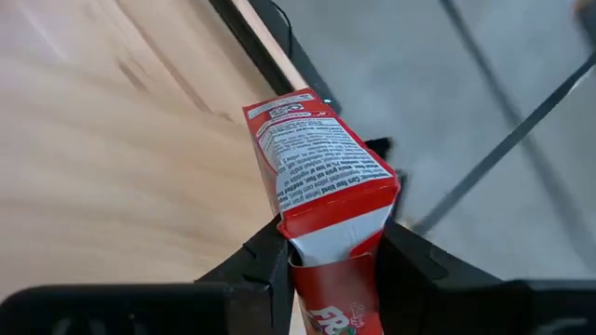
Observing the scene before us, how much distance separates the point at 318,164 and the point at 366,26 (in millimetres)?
1506

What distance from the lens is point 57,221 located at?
215 millimetres

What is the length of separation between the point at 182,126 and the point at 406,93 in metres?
1.40

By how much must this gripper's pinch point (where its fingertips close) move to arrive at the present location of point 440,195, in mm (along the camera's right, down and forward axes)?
(674, 127, 1412)

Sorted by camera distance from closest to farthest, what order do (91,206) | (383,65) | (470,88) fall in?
1. (91,206)
2. (383,65)
3. (470,88)

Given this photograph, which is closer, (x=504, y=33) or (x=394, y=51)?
(x=394, y=51)

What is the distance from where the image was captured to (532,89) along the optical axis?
1.72m

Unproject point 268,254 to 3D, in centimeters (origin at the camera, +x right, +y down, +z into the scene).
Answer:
(-0.8, 2.0, 7.0)

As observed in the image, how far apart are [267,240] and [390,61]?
5.004ft

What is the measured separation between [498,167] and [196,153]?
179.8cm

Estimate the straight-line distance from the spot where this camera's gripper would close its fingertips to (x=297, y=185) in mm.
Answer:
30

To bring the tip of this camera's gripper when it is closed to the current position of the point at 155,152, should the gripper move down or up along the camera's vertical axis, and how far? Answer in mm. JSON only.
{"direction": "up", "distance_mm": 30}

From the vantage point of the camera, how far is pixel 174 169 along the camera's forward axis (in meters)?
0.24

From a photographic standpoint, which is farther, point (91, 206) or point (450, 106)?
point (450, 106)

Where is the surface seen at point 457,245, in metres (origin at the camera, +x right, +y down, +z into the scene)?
(0.783, 0.401, 1.544)

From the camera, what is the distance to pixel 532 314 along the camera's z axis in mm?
36

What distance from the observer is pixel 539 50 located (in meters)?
1.74

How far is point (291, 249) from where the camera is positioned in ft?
0.27

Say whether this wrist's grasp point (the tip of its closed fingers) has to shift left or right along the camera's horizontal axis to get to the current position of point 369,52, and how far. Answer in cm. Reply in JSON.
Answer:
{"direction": "right", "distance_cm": 29.1}

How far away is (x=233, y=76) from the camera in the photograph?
396 mm

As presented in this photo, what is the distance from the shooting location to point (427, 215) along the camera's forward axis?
58.81 inches

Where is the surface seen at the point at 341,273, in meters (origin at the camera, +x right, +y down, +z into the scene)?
(0.010, 0.029, 0.084)

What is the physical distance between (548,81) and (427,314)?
2265 millimetres

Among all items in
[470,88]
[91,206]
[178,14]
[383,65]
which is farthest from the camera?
[470,88]

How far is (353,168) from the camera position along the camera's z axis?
0.283 feet

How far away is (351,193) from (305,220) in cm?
1.4
